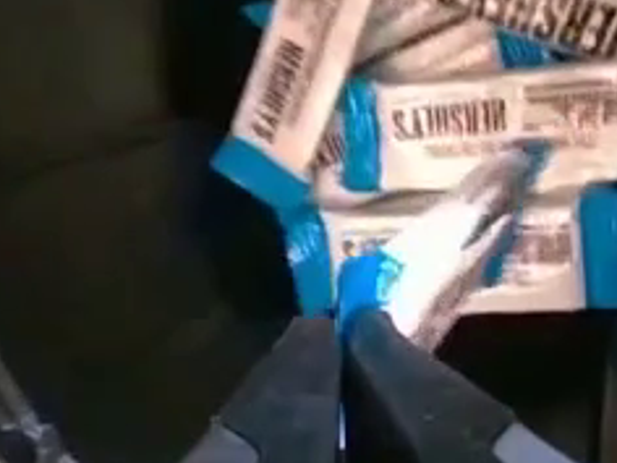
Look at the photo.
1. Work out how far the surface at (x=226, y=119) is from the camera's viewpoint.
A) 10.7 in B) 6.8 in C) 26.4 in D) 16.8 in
A
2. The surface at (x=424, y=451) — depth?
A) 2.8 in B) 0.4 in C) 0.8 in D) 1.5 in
A
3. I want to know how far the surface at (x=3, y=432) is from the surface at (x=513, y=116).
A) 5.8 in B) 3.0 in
A
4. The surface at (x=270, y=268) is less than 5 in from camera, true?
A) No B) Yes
A
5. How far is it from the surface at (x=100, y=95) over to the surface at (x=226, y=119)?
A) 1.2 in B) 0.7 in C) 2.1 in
C
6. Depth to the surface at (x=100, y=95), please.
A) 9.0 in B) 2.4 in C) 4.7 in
A
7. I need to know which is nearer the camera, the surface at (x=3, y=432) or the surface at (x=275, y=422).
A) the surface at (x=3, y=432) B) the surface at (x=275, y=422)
B
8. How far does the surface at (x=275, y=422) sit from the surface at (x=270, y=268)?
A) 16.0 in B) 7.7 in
B
